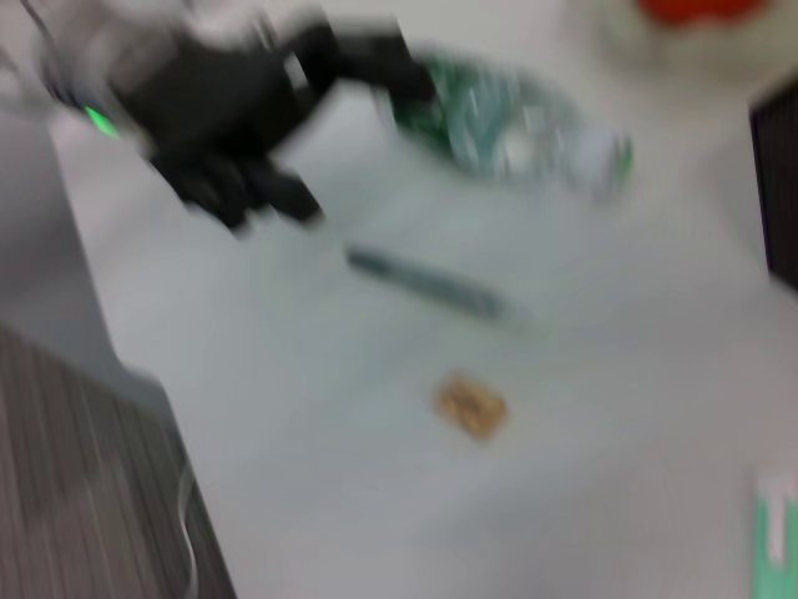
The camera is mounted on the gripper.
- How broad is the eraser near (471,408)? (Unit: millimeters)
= 23
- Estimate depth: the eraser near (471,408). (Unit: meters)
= 0.351
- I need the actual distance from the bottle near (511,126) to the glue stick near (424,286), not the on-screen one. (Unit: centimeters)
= 9.6
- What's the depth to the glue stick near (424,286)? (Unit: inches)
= 16.4
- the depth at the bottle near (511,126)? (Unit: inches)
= 15.3
